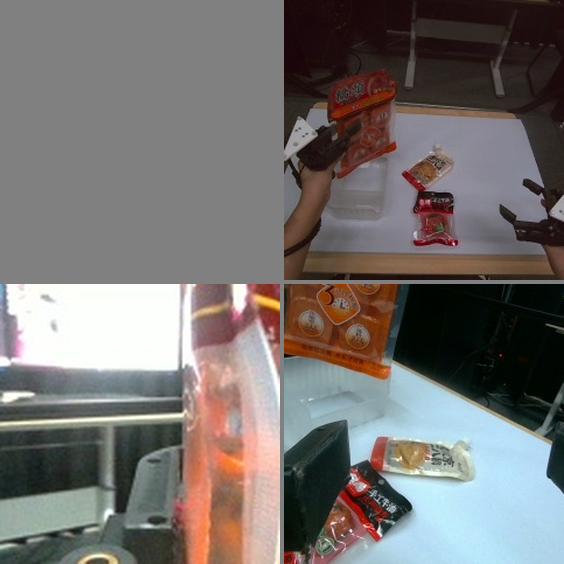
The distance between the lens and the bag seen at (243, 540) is 0.07 m.
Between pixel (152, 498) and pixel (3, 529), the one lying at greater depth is pixel (3, 529).
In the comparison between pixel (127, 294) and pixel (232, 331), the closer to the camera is pixel (232, 331).
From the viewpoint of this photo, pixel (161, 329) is 1.86 m away.
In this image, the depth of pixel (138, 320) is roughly 1.81 m.
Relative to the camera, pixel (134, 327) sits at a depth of 1.80 m.
